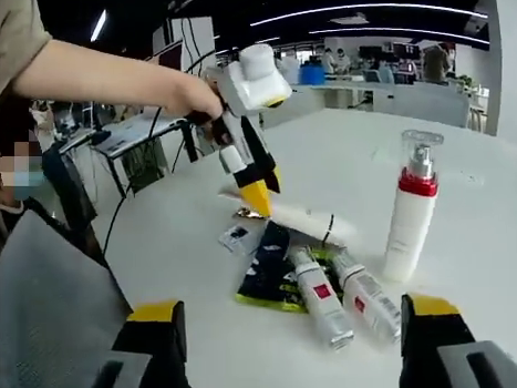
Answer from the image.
the bottle seen at 324,308 depth ... 7.6 inches
the bottle seen at 324,308 real width ... 1.1 inches
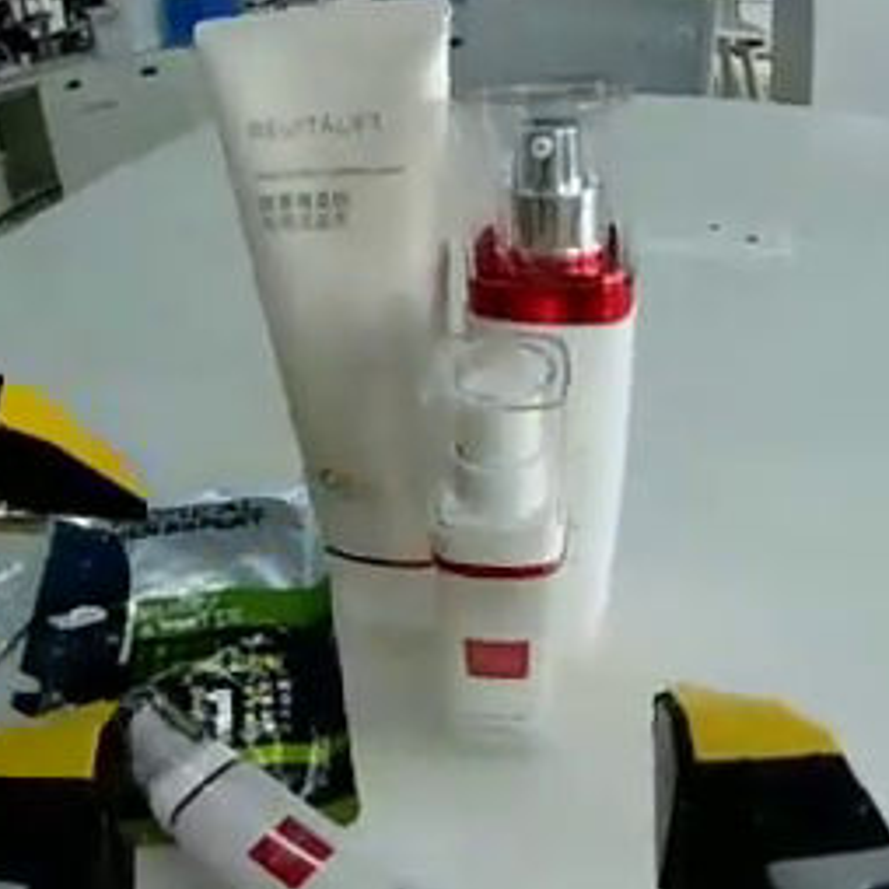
the small bottle seen at 495,516 depth ... 5.6 inches
the small bottle seen at 495,516 real width ... 1.0 inches
